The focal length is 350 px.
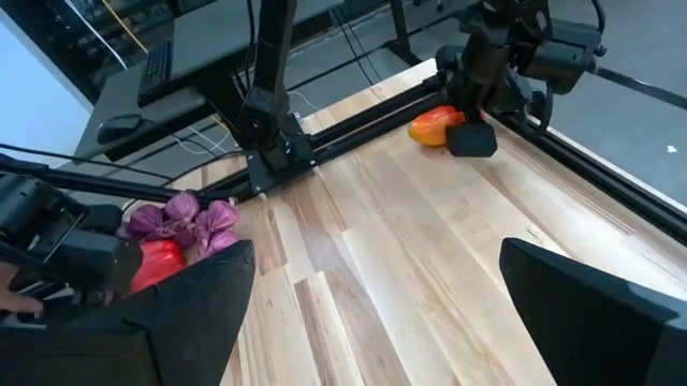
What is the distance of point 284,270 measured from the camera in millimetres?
495

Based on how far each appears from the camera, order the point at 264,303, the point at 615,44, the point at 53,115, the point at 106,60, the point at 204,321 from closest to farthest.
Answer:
the point at 204,321 < the point at 264,303 < the point at 615,44 < the point at 53,115 < the point at 106,60

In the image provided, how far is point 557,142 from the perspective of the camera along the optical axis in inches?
19.30

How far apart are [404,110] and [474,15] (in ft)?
0.85

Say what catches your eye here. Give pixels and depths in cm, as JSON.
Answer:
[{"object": "red pepper", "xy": [159, 263], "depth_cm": 51.2}]

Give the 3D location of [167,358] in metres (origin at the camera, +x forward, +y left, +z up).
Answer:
(0.064, 0.034, -0.031)

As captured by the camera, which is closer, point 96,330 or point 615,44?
point 96,330

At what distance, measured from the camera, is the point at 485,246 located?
1.402 ft

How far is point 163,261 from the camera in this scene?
51.6cm

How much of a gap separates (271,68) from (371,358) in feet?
1.32

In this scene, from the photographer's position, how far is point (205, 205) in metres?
0.59

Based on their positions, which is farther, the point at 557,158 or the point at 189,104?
the point at 189,104

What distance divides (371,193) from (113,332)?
502mm

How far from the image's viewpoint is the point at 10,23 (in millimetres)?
2620

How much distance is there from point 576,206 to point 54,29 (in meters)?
3.93

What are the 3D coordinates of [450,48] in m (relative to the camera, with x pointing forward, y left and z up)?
(0.540, -0.155, 0.225)

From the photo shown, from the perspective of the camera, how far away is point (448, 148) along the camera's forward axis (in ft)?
1.80

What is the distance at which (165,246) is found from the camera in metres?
0.54
